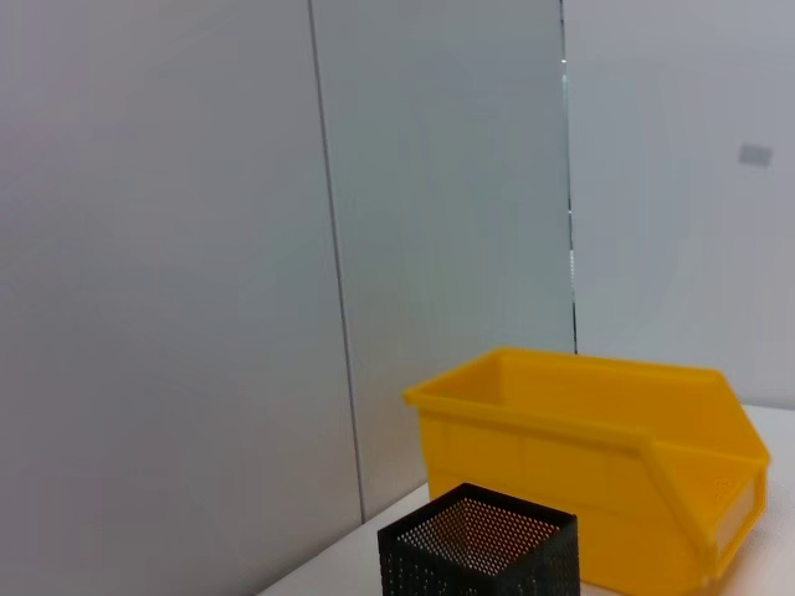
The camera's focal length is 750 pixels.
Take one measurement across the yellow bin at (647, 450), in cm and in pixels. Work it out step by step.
Physical size ≈ 23.0 cm
Edge pixels: (424, 455), (764, 492)
Size in the image = √((764 − 424)² + (492 − 455)²) = 342 px
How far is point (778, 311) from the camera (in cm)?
77.1
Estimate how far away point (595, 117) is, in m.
0.828
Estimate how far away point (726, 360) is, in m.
0.809
